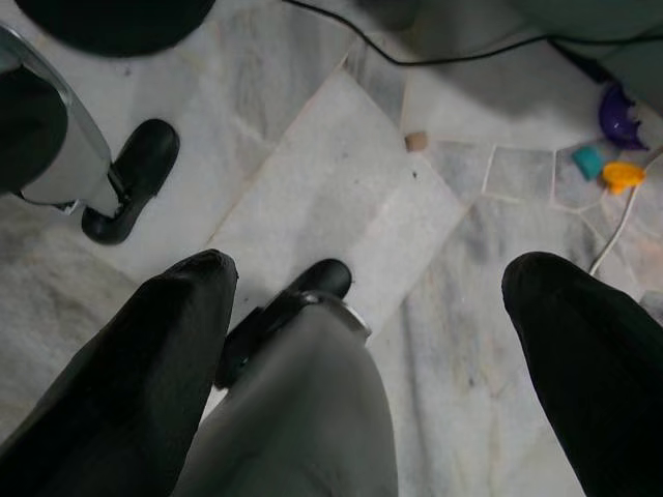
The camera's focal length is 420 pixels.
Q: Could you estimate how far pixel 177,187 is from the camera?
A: about 59.8 centimeters
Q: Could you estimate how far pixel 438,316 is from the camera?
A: about 64.6 centimeters
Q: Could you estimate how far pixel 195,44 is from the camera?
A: about 59.1 centimeters
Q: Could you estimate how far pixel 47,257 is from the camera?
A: about 58.3 centimeters
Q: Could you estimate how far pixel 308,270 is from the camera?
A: about 62.1 centimeters
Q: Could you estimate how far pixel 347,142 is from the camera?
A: about 61.9 centimeters
